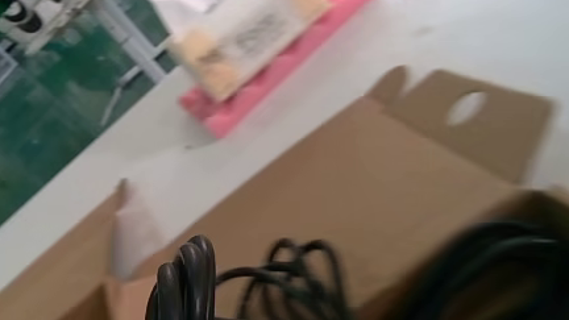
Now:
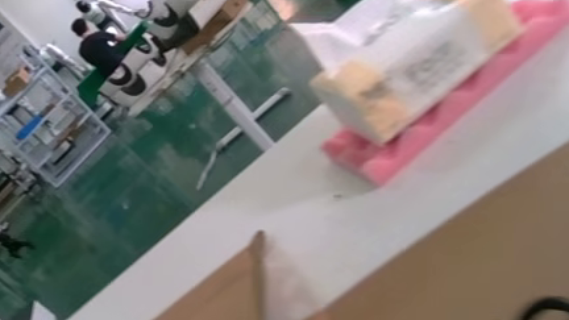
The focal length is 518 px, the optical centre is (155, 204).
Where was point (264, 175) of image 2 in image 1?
[135, 125]
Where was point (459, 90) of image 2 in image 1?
[283, 55]
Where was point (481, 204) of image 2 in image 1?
[282, 159]
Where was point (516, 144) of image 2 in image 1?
[316, 106]
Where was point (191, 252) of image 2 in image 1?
[70, 197]
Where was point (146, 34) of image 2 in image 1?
out of view
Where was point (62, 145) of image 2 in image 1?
out of view
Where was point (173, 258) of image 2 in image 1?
[54, 203]
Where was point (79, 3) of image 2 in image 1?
out of view
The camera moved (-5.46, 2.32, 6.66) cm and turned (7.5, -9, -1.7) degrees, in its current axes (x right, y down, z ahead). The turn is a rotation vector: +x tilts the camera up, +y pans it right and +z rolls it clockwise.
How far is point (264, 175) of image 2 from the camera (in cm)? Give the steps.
In image 1: (135, 125)
Lens distortion: small
Corrected for the turn = (135, 125) rotated by (-7.5, 9, 1.7) degrees = (218, 194)
Shift in x = 218 - 264 = -46 px
Pixels from centre = 218 - 155 = 63 px
Depth = (focal length · move right - pixels from centre · move ahead) / shift = (518 · (-5.46) - 63 · 6.66) / (-46) = (-2828.28 - 419.58) / (-46) = -3247.86 / (-46) = 70.6 cm
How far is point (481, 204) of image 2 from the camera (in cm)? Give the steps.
In image 1: (282, 159)
Lens distortion: small
Corrected for the turn = (282, 159) rotated by (-7.5, 9, 1.7) degrees = (372, 232)
Shift in x = 372 - 481 = -109 px
Pixels from centre = 372 - 155 = 217 px
Depth = (focal length · move right - pixels from centre · move ahead) / shift = (518 · (-5.46) - 217 · 6.66) / (-109) = (-2828.28 - 1445.22) / (-109) = -4273.5 / (-109) = 39.2 cm
